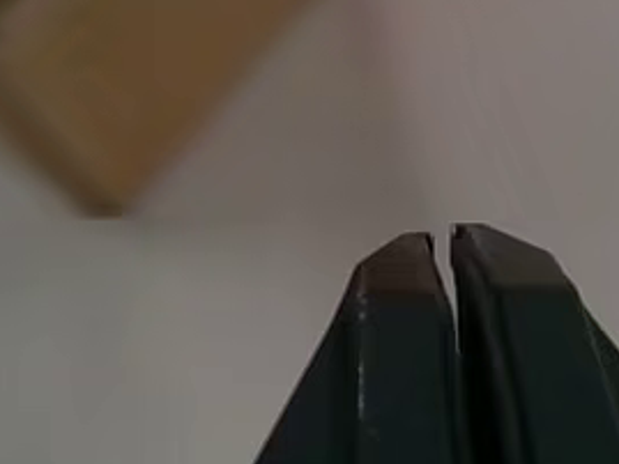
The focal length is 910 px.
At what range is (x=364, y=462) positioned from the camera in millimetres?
62

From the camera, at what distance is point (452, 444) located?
63 millimetres

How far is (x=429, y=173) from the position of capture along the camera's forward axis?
0.155 meters

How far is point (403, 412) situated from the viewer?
65 mm

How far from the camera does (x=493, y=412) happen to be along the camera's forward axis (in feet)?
0.217

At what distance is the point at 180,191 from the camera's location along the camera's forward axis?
6.55 inches

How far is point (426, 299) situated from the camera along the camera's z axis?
0.248 feet

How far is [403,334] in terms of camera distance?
72 mm
